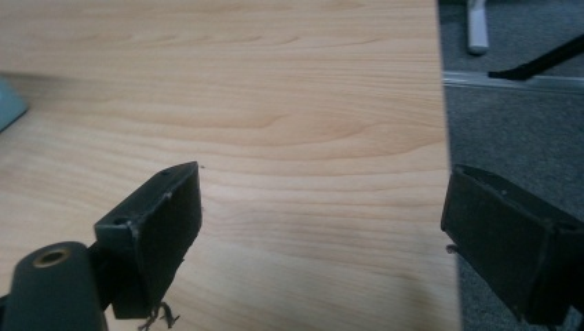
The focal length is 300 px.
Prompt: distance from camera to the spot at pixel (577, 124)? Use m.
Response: 0.937 meters

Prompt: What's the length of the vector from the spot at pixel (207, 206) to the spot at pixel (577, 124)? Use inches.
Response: 48.8 inches

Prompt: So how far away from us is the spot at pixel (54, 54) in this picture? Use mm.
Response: 284 millimeters

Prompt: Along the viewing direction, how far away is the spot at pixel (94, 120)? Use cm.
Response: 20.5 centimeters

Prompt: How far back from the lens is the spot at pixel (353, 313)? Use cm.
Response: 10.9 centimeters

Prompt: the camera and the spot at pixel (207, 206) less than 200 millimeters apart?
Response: yes

